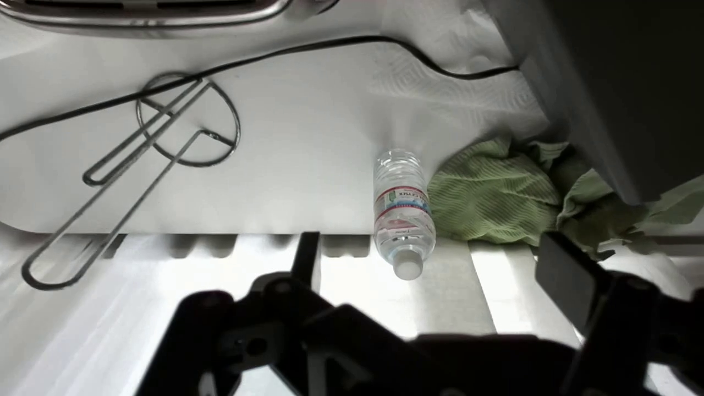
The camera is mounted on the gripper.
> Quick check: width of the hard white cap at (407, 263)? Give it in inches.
~1.0 in.
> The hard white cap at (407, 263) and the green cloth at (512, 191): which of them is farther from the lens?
The green cloth.
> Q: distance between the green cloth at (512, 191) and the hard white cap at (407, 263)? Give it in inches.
~8.4 in.
